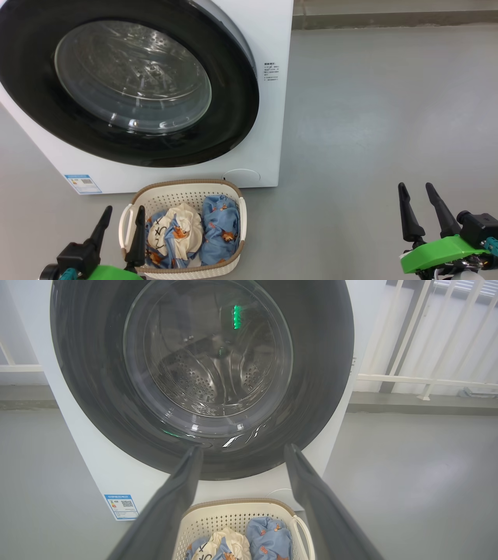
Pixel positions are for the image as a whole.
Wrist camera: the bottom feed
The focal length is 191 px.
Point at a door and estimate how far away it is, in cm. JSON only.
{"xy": [322, 376], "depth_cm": 33.9}
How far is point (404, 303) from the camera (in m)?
1.182
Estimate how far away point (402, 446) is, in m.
1.026
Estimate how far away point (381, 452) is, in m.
0.963
